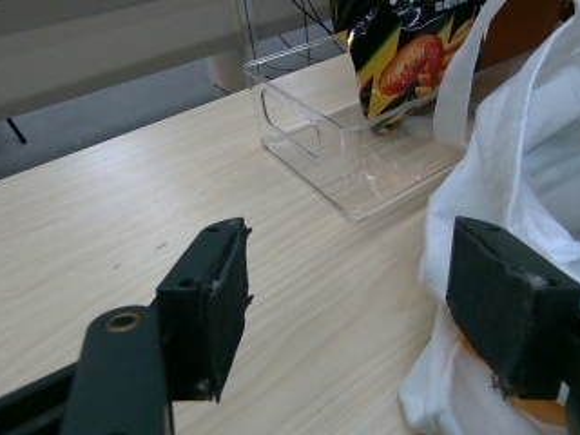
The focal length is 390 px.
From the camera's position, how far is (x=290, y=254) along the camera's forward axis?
272 millimetres

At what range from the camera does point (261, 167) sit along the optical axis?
0.357 m

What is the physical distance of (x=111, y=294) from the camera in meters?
0.268

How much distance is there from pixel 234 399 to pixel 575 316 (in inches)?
6.91

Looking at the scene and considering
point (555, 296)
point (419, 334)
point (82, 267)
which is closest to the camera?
point (555, 296)

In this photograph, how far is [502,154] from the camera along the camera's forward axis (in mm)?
141

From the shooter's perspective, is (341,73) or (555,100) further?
(341,73)

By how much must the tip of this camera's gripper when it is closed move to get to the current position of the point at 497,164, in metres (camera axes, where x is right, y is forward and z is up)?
(0.062, 0.032, 0.028)

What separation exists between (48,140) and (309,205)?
1863mm

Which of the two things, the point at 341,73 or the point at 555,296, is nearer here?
the point at 555,296

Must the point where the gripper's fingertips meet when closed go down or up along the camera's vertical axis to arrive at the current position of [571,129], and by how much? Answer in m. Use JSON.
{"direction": "up", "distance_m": 0.070}

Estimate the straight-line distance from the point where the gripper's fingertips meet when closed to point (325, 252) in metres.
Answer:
0.158

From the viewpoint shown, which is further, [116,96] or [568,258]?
[116,96]

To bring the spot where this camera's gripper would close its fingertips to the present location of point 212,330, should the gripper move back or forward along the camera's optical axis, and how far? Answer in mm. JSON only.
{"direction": "back", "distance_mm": 40}

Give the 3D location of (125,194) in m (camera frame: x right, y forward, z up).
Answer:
(-0.141, 0.352, 0.020)

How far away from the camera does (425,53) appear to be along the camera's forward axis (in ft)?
1.053

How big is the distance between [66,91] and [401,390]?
147.2 cm

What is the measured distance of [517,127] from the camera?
131 millimetres

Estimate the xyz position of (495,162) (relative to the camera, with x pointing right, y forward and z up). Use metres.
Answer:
(0.080, 0.148, 0.021)

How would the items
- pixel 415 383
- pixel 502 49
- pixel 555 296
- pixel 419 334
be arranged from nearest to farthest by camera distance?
pixel 555 296 → pixel 415 383 → pixel 419 334 → pixel 502 49

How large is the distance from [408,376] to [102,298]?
0.649 feet

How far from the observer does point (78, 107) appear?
2020mm

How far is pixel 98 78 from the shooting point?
4.478ft

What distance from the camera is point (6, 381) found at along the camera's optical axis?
0.230 meters

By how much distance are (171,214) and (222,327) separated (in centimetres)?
25.9

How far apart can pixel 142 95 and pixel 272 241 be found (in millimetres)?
2023

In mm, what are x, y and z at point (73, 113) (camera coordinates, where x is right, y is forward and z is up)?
(-1046, 1979, 506)
